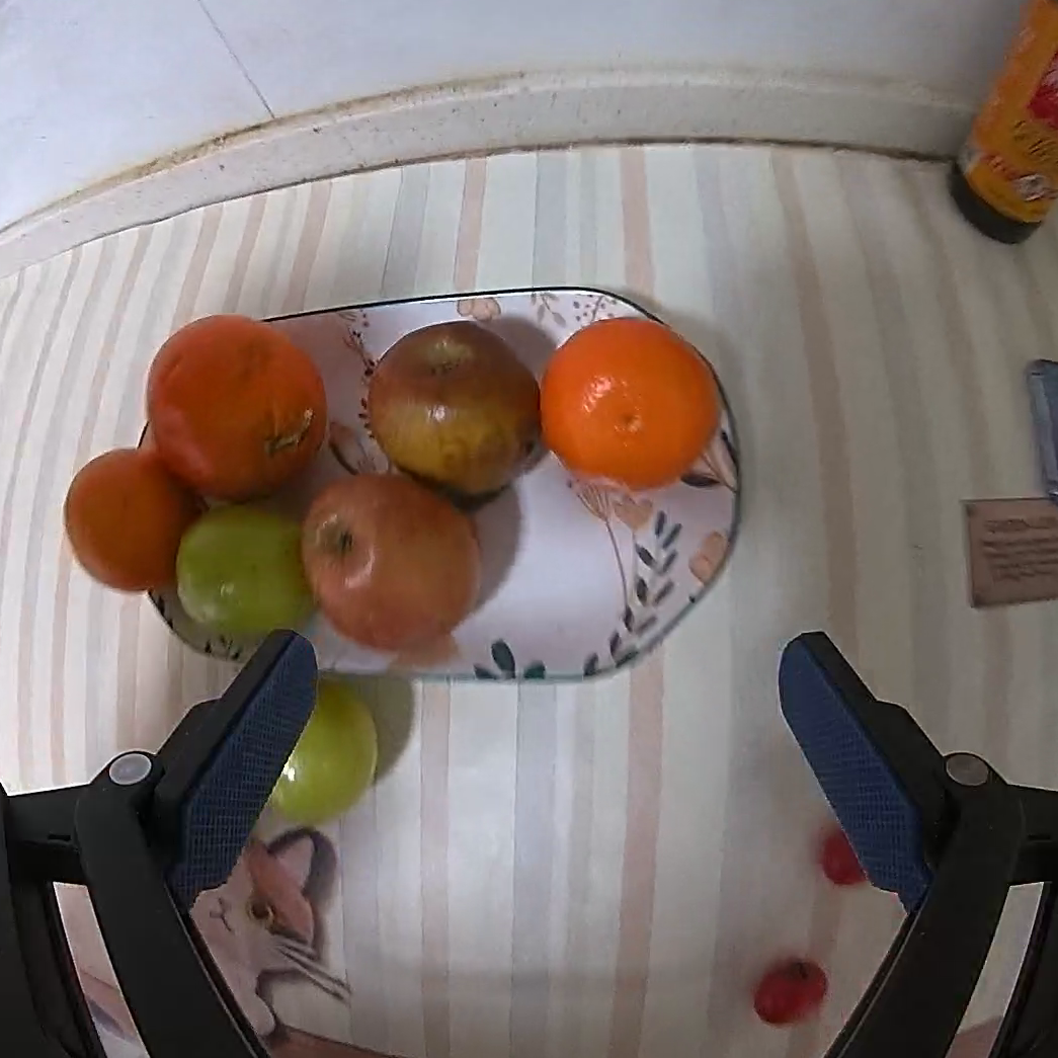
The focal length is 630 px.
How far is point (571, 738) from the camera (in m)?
0.233
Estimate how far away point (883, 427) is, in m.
0.251
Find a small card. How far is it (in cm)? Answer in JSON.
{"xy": [1024, 554], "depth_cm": 22.6}
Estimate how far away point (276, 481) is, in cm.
23.0
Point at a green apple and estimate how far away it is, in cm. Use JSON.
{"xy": [328, 751], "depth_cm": 20.1}
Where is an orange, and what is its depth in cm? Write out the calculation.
Position in the image: (629, 402)
Edge pixels: (541, 403), (720, 403)
Size in pixels = 720 − 541 = 179 px
Actual size ≈ 6.3 cm
Distance = focal length × actual size ÷ size in pixels = 630 × 6.3 ÷ 179 = 22.2 cm
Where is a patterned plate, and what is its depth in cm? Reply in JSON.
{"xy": [581, 589], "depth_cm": 24.1}
